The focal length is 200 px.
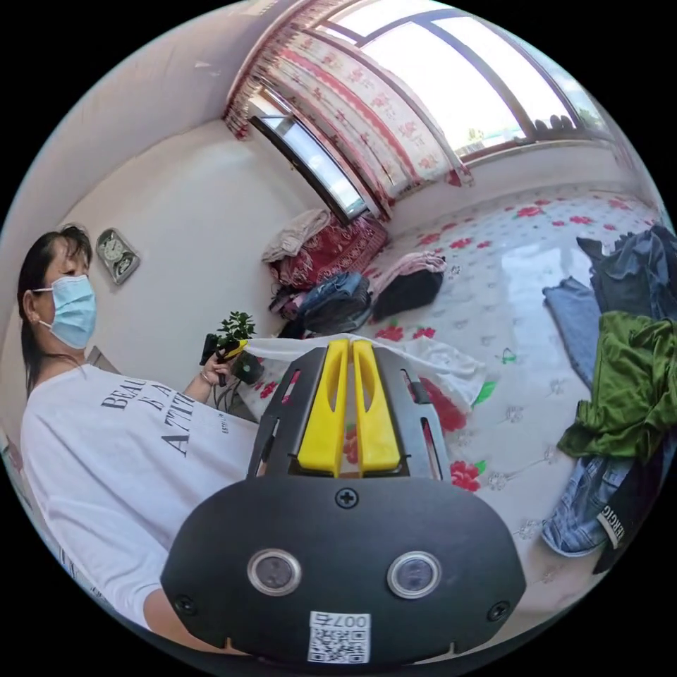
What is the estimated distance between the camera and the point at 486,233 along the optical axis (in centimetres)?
88.5

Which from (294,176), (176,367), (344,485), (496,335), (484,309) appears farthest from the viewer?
(294,176)

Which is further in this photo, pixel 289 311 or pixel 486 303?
pixel 289 311

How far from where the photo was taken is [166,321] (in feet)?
4.348

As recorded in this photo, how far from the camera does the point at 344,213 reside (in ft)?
5.362

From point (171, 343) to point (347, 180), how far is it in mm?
2363

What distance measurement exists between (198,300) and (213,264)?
0.358 m

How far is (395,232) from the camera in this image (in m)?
1.841

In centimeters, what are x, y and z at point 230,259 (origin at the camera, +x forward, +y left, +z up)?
(160.5, 101.7, 81.1)

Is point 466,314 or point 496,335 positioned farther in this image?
point 466,314

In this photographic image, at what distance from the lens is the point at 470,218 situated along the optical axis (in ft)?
3.812

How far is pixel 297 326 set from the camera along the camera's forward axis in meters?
1.552

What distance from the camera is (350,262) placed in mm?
1718

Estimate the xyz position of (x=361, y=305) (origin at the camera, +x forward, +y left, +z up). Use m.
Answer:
(0.977, -0.114, 0.202)

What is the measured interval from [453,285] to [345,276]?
577 mm

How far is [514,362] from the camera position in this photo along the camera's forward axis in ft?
1.311

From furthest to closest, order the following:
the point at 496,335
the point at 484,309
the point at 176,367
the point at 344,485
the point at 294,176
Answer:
the point at 294,176, the point at 176,367, the point at 484,309, the point at 496,335, the point at 344,485

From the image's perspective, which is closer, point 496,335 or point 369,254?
point 496,335

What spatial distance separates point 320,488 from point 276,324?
6.426 feet

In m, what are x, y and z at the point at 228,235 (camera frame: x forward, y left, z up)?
(1.550, 1.058, 1.051)

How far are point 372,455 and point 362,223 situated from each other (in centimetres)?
218.3

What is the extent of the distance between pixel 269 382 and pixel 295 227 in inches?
50.41

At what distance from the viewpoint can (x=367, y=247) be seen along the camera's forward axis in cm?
180.4
